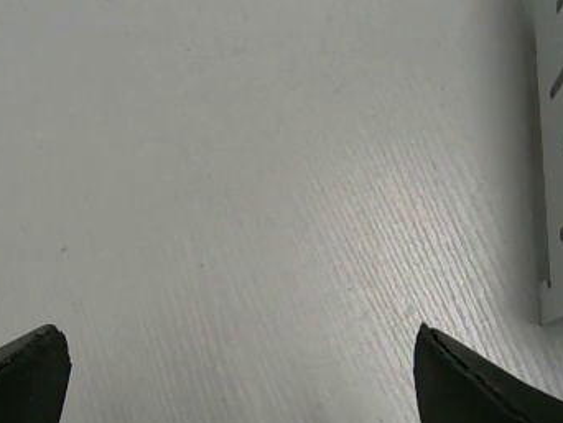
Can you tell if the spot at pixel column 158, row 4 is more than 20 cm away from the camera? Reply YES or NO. YES.
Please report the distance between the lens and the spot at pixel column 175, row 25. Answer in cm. Roughly 35.5 cm.
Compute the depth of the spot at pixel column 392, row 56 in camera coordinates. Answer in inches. Roughly 13.2 in.
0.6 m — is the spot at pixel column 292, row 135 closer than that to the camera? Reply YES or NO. YES.
